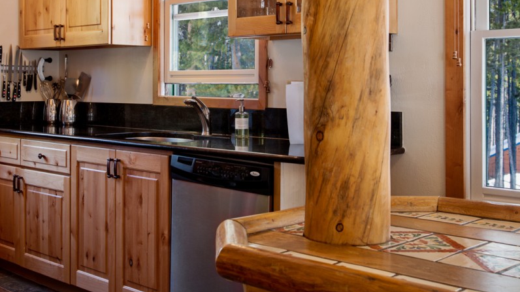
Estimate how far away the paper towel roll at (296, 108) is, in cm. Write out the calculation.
Edges: (294, 80), (294, 144)
Physical size: about 29.5 cm
Size in pixels = 144 - 80 = 64 px
Focal length: about 660 px
Depth = focal length * physical size / size in pixels = 660 * 29.5 / 64 = 304.2 cm
